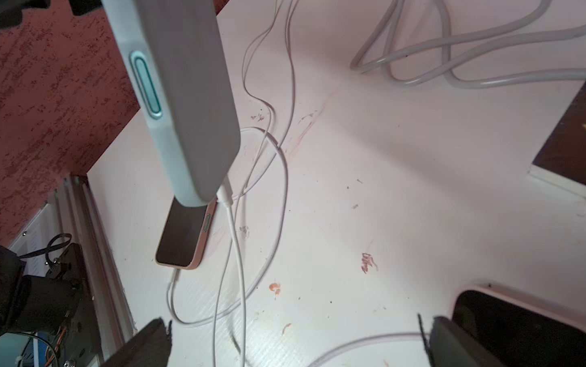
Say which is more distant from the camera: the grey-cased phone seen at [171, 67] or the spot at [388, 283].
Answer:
the spot at [388, 283]
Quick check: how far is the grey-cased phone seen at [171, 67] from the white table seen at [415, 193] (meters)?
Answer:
0.212 m
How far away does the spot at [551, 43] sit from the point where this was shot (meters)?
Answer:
0.235 m
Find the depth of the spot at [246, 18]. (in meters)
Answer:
0.505 m
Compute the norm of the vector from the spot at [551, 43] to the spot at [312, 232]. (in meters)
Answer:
0.263 m
